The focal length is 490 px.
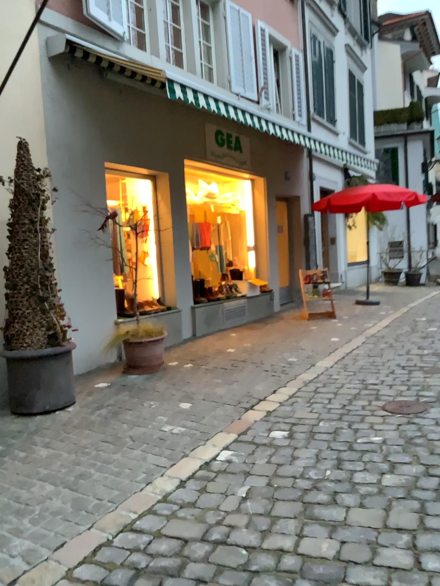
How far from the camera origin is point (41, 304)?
390 centimetres

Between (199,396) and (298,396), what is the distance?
32.2 inches

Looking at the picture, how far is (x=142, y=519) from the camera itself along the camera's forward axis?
237 centimetres

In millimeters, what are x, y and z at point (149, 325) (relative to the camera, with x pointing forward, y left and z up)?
(4902, 706, -388)

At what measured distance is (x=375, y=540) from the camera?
79.6 inches

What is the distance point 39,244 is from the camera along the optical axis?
3.88m

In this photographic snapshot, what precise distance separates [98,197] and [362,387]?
3.07 m

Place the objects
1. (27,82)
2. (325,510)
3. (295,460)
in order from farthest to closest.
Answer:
(27,82), (295,460), (325,510)

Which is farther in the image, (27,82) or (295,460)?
(27,82)

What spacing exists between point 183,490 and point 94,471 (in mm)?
591

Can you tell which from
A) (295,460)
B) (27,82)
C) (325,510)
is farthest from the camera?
(27,82)

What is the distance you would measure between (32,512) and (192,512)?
0.82 metres

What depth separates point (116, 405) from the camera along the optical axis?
394 cm

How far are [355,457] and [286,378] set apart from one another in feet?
5.56

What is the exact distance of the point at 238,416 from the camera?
3.62 metres

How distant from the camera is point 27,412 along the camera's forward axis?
3.82 meters

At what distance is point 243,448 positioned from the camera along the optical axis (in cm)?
307

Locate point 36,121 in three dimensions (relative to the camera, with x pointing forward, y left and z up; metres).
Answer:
(4.45, 1.67, 1.51)

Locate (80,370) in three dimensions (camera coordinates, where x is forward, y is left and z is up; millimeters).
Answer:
(4984, 1423, -865)

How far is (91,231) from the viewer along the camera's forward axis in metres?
4.86

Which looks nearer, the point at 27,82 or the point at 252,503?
the point at 252,503

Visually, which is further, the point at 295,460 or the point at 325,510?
the point at 295,460

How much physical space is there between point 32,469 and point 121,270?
225 centimetres
